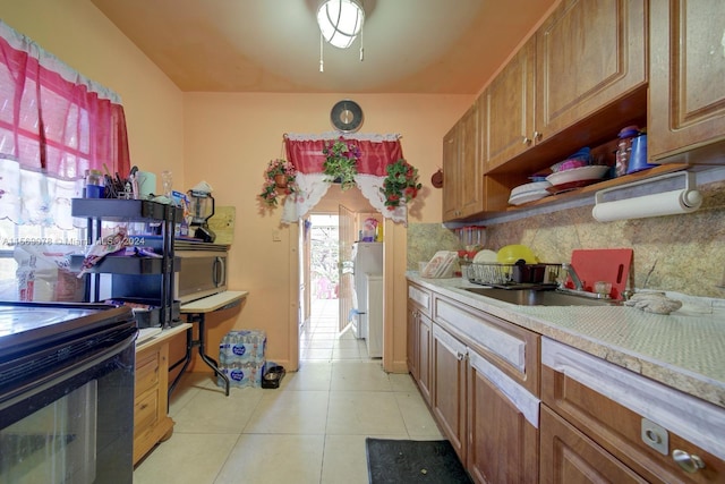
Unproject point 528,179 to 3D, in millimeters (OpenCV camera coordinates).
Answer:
(1076, -404, 1749)

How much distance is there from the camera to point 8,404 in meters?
0.50

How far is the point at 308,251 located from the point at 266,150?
2.30 metres

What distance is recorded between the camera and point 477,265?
5.60ft

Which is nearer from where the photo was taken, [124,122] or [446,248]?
[124,122]

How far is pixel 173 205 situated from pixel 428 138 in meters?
2.05

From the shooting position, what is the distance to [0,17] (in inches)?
45.2

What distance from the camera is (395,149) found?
239 cm

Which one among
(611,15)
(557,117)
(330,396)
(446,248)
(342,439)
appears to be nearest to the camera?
(611,15)

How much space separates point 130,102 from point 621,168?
2.79 meters

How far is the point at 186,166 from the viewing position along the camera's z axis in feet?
7.98

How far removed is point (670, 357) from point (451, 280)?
1.40 metres

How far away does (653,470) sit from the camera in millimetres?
517

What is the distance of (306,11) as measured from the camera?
5.20 feet

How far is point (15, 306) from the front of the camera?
0.83 metres

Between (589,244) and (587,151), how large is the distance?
45 cm

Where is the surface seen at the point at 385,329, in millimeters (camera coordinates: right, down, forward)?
(211, 791, 2447)

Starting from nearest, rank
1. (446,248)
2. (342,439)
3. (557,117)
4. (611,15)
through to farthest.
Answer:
(611,15) < (557,117) < (342,439) < (446,248)

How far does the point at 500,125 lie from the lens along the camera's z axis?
60.7 inches

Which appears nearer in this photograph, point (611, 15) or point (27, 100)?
point (611, 15)

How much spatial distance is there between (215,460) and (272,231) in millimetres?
1612

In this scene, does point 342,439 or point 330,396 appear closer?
point 342,439

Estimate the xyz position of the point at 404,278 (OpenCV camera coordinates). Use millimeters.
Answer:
(385, 329, 2445)
